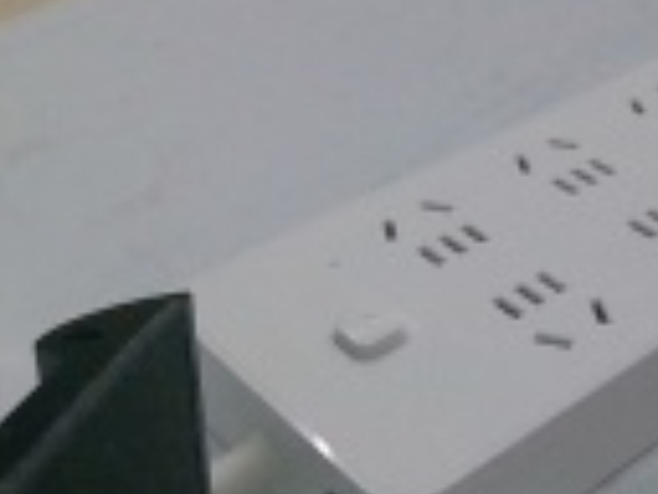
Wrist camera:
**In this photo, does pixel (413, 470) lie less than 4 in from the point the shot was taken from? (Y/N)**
N.

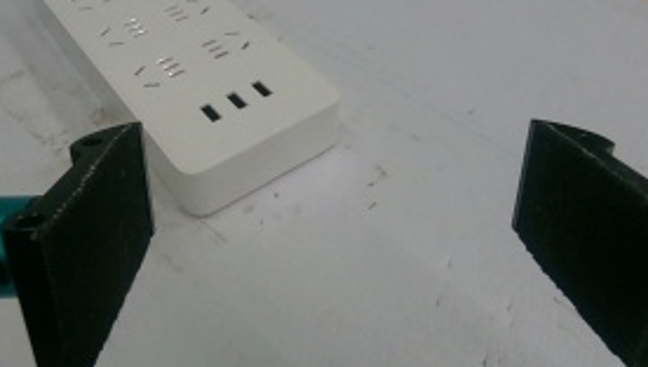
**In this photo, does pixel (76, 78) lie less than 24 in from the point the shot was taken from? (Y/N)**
Y.

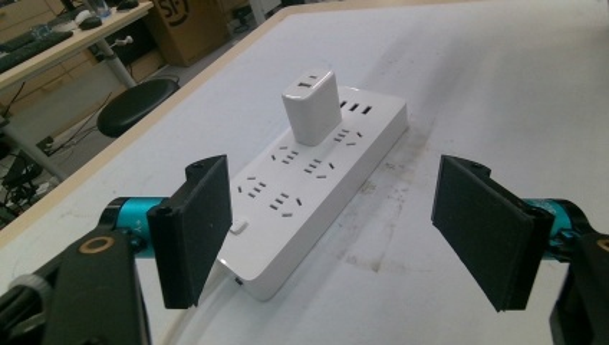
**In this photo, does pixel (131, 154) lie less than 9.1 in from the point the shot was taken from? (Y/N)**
N.

